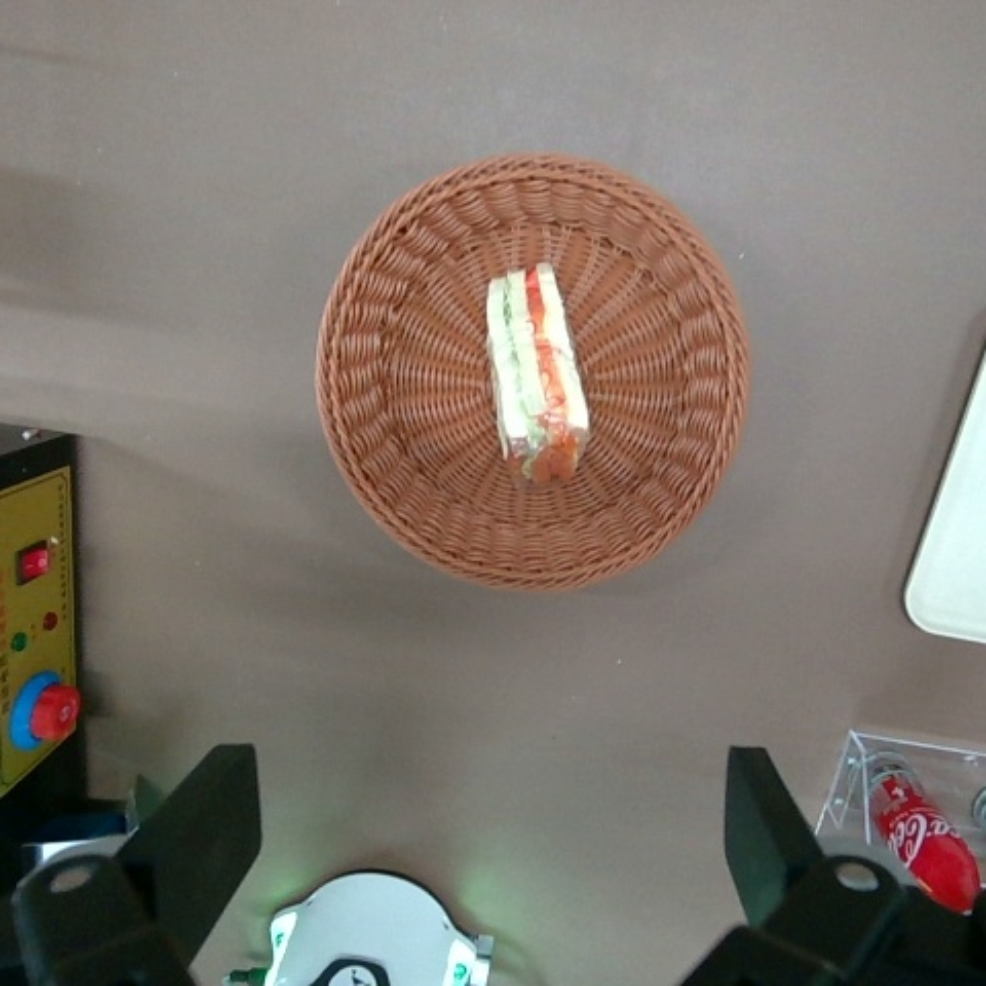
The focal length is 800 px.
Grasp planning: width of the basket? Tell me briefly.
29.1 cm wide.
